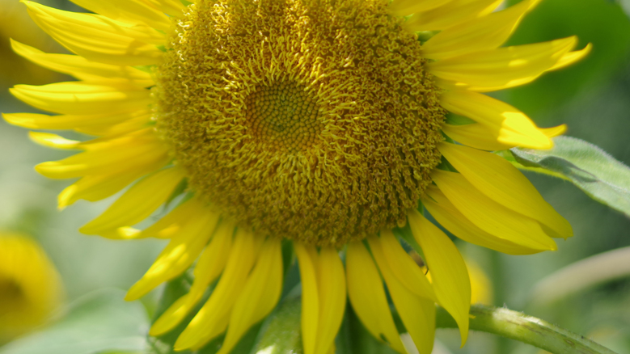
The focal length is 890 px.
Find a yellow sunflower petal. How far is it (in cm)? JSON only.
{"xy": [501, 65], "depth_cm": 29.1}
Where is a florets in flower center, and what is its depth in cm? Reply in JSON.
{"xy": [299, 106], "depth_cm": 33.0}
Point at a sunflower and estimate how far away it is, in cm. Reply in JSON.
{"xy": [295, 99], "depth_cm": 33.0}
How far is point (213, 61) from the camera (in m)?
0.328
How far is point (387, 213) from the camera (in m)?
0.316
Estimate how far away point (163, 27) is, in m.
0.340
